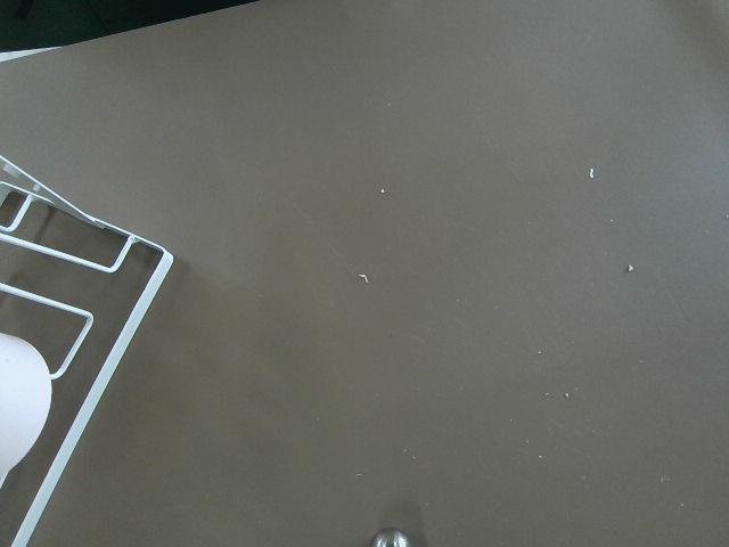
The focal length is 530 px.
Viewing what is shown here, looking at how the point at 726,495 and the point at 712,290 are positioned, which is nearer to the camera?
the point at 726,495

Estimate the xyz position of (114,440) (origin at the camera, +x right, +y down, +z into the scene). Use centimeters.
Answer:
(-15.6, 10.2, 33.0)

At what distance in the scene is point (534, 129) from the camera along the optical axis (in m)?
0.38

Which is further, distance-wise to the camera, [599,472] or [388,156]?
[388,156]

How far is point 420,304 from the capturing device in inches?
13.80

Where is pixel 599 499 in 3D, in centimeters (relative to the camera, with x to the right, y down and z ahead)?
(14.2, 13.5, 32.0)

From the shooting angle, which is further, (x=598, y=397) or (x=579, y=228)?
(x=579, y=228)

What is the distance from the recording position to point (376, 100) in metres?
0.39

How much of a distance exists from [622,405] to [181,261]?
302 mm

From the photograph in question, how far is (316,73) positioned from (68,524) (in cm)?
34.1

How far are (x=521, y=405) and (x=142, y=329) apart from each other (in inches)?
9.79

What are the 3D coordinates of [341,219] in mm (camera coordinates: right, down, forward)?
(-17, -39, 365)

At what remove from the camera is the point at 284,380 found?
33.9 cm

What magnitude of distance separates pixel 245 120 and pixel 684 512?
0.39 metres

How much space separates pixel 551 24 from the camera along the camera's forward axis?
15.89 inches

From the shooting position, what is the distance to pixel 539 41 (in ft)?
1.31

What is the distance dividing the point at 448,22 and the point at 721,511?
1.244 feet

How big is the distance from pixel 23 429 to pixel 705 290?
403 mm

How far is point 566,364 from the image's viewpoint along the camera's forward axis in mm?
341

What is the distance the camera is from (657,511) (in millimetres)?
319

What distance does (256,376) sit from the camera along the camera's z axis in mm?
340
